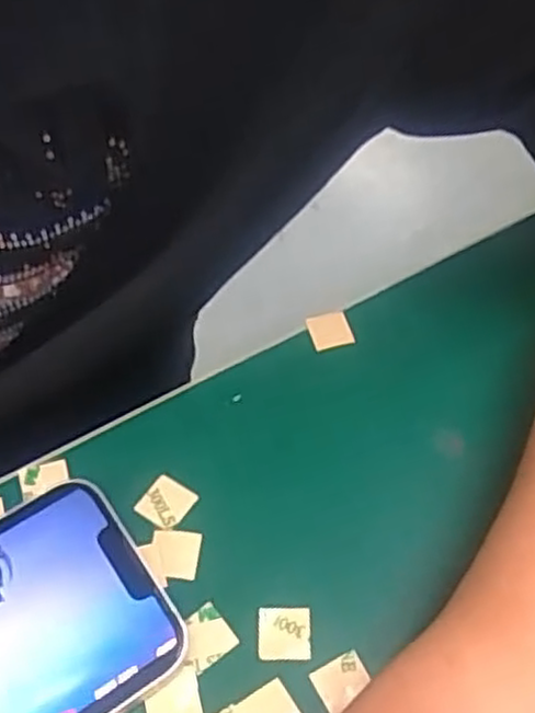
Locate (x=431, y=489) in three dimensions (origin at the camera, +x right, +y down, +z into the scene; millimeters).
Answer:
(55, 44, 260)

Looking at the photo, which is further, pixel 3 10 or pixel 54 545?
pixel 54 545

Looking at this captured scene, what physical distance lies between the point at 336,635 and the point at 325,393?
8.8 centimetres

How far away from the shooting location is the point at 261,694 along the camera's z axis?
221mm

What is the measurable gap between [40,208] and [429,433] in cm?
14.6

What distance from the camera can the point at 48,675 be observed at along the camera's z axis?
21.7cm

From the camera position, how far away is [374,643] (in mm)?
230

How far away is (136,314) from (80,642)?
0.110 metres

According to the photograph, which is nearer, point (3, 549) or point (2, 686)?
point (2, 686)

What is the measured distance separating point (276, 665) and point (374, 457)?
0.078 meters

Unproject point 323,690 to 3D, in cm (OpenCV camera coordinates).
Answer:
(1.6, 9.6, 22.1)

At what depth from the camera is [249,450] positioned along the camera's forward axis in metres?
0.270

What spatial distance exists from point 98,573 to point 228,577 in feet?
0.128

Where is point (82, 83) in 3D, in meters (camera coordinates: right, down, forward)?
(-0.043, -0.064, 0.190)

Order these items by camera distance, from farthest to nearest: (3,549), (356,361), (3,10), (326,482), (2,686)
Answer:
(356,361) → (326,482) → (3,549) → (2,686) → (3,10)

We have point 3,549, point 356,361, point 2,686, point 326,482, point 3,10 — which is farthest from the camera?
point 356,361

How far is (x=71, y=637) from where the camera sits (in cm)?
22.2

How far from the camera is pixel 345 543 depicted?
24.9cm

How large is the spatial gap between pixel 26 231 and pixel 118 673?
0.122 m

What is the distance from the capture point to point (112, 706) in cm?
21.2

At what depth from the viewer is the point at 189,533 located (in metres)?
0.250

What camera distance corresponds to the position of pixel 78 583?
0.232 m

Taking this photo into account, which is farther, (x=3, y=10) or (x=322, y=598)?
(x=322, y=598)
